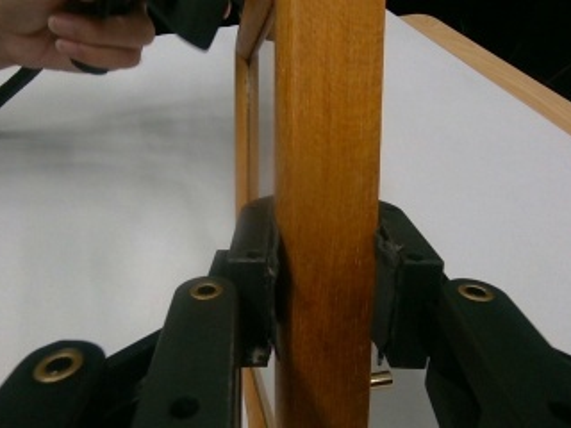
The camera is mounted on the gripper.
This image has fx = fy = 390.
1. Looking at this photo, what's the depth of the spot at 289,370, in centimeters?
~8.6 centimeters.
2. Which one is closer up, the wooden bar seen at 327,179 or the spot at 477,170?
The wooden bar seen at 327,179.
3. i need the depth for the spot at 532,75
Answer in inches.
~51.1 inches.
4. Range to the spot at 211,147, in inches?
~13.1 inches.
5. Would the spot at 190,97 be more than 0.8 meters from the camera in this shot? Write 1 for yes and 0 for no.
0
